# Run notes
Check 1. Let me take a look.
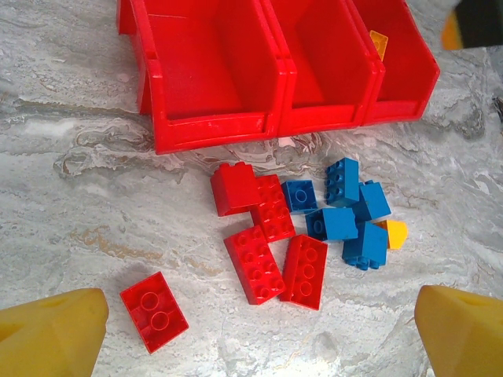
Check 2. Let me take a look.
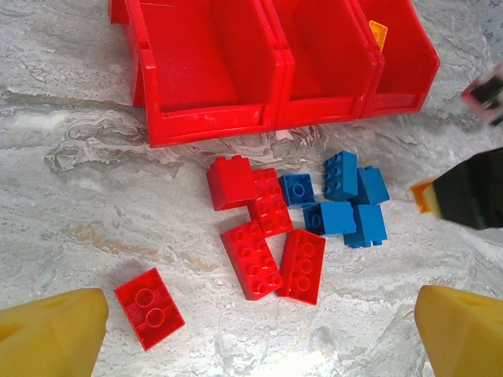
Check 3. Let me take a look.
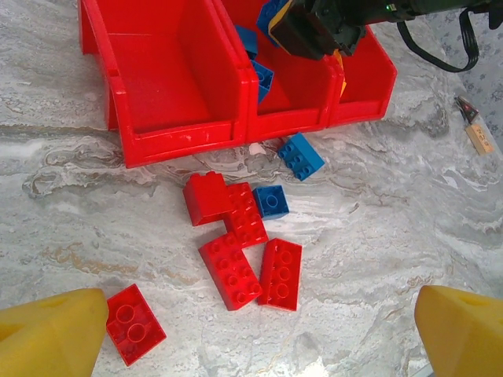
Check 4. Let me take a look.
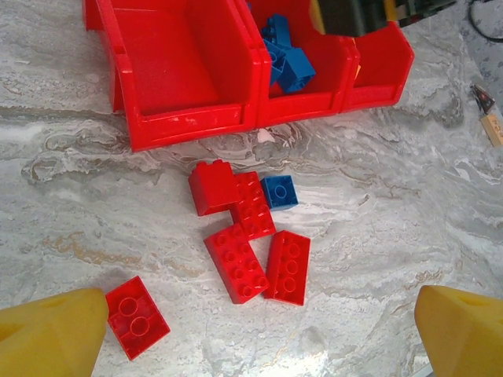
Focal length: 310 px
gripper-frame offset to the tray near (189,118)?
59mm left, 13mm up, 194mm forward
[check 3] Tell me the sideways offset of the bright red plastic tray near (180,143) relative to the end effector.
72mm left
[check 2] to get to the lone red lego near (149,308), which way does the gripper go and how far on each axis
79mm left, 102mm down, 94mm forward
